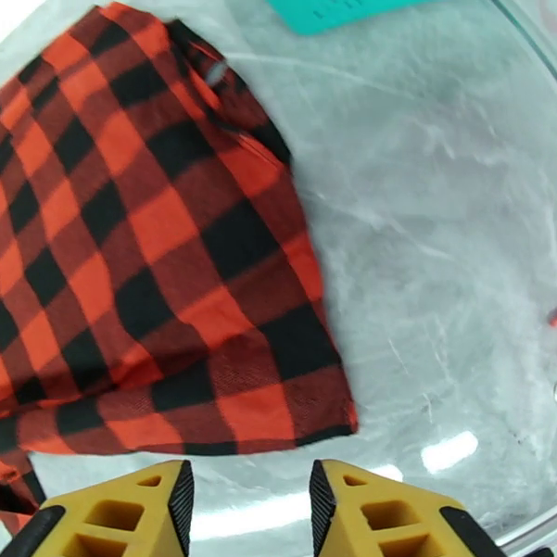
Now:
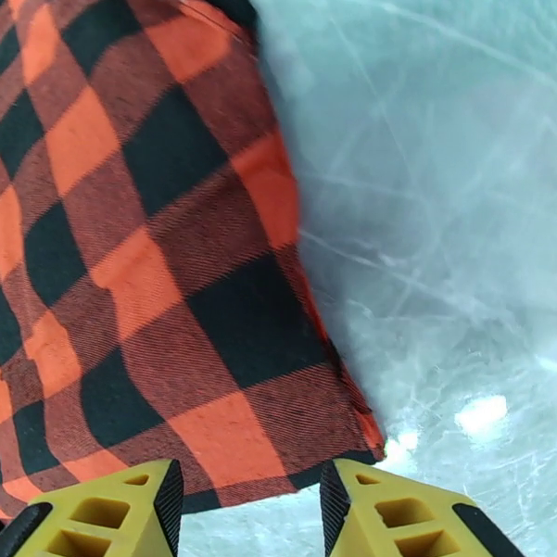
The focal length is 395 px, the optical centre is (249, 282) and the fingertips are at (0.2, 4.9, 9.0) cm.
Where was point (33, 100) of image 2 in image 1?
[119, 189]
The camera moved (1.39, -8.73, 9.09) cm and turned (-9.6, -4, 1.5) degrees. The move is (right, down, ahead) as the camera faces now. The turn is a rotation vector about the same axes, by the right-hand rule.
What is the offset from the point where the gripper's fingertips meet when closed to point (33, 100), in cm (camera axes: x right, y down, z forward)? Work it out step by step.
Same point in image 1: (119, 189)
Lens distortion: too large to triangulate
Estimated depth ≈ 16.3 cm
Right of the camera ≈ -11.2 cm
Down from the camera ≈ -9.5 cm
Offset = (right, down, depth) - fingertips = (-11.2, -9.5, 16.3) - (0.2, 4.9, 9.0) = (-11.4, -14.4, 7.3) cm
Between the fingers? no
